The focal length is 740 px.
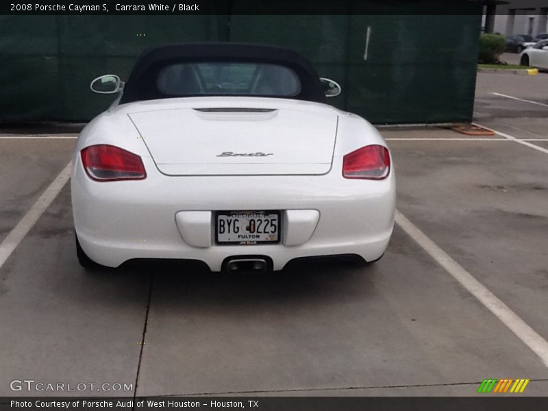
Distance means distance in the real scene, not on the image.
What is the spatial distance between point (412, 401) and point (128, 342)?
140cm

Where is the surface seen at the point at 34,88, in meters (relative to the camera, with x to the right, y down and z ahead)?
(-3.31, -1.61, 10.27)

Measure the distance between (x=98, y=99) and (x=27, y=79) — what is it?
1.00 meters

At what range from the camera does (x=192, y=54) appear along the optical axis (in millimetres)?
5109

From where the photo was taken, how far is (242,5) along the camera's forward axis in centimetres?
1029

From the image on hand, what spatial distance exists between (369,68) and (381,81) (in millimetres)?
259

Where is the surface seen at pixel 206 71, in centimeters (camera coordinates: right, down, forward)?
(-46, -91, 504)

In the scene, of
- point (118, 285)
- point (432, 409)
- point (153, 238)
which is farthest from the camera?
point (118, 285)

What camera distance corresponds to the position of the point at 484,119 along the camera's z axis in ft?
41.0

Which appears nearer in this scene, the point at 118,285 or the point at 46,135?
the point at 118,285

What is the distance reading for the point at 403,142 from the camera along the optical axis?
9867 mm

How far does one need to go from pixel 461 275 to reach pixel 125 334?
218cm

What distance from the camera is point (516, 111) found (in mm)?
13781

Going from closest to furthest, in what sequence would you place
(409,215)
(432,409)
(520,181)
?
(432,409) → (409,215) → (520,181)

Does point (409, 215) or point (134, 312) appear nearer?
point (134, 312)

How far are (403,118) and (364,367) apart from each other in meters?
7.98

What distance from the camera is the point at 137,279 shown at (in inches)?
177

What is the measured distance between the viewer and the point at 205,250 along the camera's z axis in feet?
12.1

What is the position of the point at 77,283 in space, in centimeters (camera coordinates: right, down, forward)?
(-117, 46, 441)

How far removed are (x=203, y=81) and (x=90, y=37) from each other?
580 cm

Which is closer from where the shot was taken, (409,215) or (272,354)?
(272,354)

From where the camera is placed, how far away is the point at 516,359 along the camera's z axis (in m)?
3.53

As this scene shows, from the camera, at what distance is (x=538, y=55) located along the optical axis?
94.1ft
